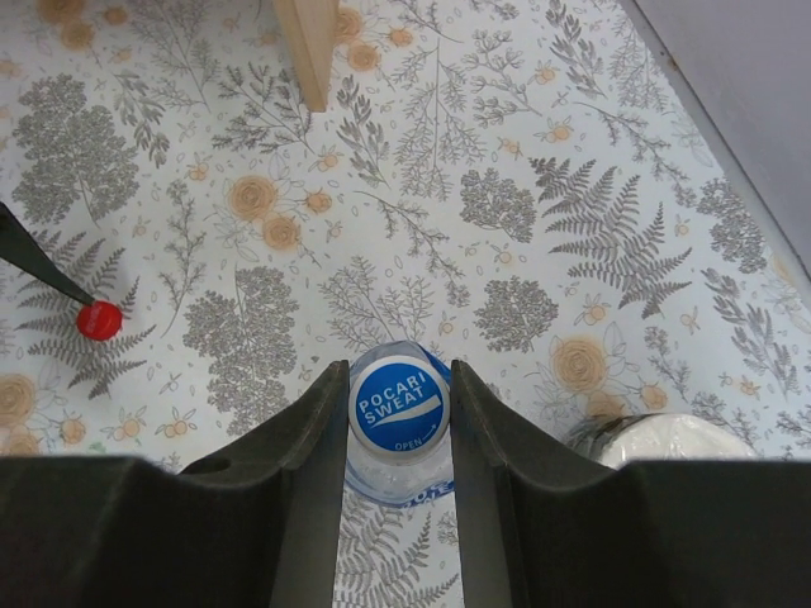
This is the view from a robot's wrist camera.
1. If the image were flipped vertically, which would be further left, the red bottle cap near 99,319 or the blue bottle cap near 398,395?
the red bottle cap
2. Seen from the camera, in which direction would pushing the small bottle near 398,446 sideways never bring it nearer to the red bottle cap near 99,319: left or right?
right
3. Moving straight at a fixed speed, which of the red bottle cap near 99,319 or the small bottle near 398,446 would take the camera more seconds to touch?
the red bottle cap
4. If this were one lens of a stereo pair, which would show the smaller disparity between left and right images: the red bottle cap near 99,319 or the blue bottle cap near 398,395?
the red bottle cap
